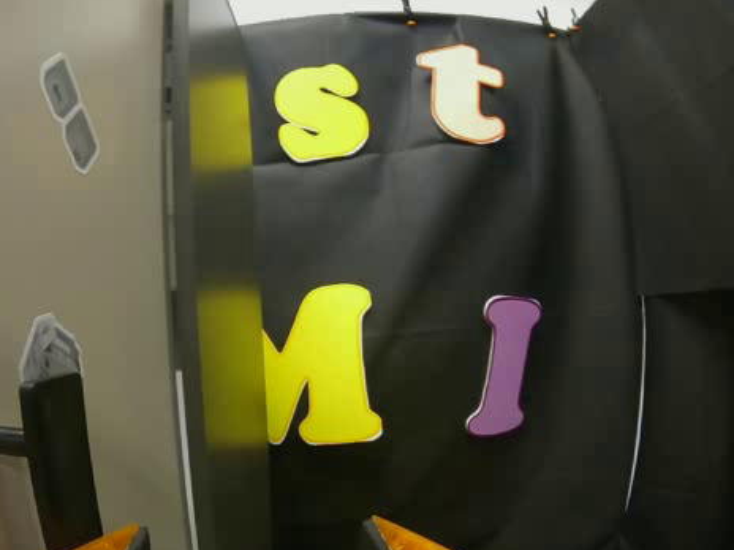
### depth check: the spot at x=92, y=184 vs the spot at x=633, y=316, which is farther
The spot at x=633, y=316

### camera to the spot at x=163, y=130 distance pls
Give it in millimetres. No need to be exact.
Roughly 322 millimeters

### how far the spot at x=315, y=146 from the spot at x=494, y=381
Give it in millimetres. No need to be exact.
Roughly 636 millimeters

### Guess how far the spot at x=315, y=146 is from the lens. Give it in millimetres. No need to be exact.
Roughly 956 millimeters

### How far from the spot at x=92, y=184 is the spot at x=163, y=130? Give it in millimetres. No need to be exact.
Roughly 132 millimeters

### How do the spot at x=494, y=381 and the spot at x=68, y=32 compare, which is closer to the camera?
The spot at x=68, y=32

### What's the z-distance of the spot at x=272, y=33 from the camera? Give it in millimetres. No need to be exact.
Roughly 989 millimeters

